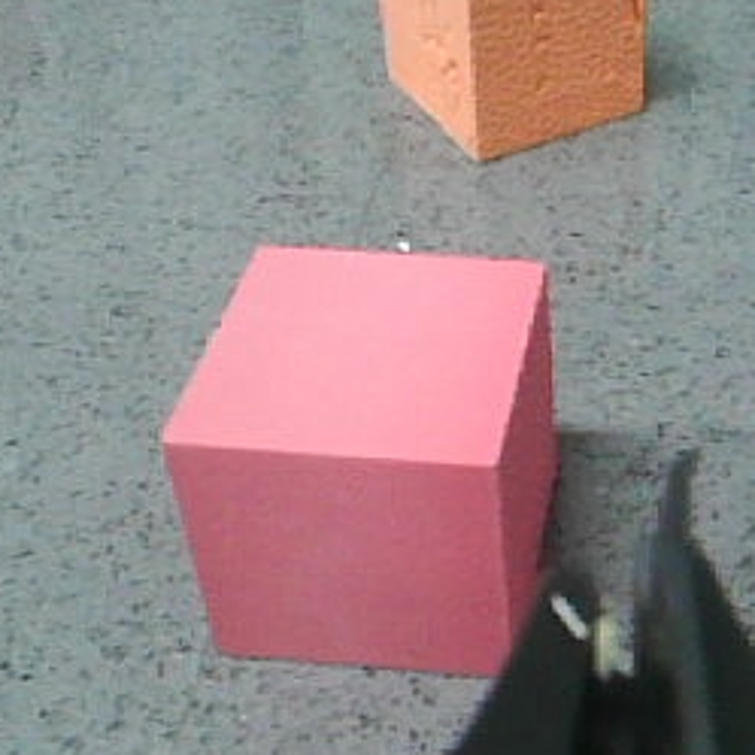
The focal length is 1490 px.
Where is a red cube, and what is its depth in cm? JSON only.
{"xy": [362, 419], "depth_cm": 27.1}
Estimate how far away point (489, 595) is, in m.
0.282
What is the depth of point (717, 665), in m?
0.094
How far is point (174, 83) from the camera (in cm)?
49.0
